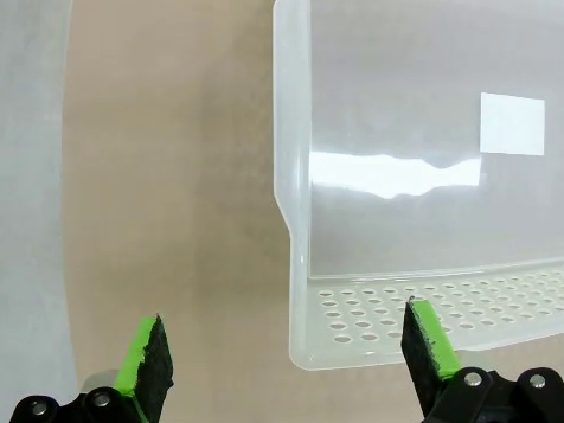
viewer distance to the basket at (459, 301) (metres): 0.22
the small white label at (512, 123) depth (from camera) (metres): 0.23
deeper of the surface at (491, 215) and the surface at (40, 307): surface at (40, 307)
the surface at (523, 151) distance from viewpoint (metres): 0.23
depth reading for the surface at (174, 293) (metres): 0.23
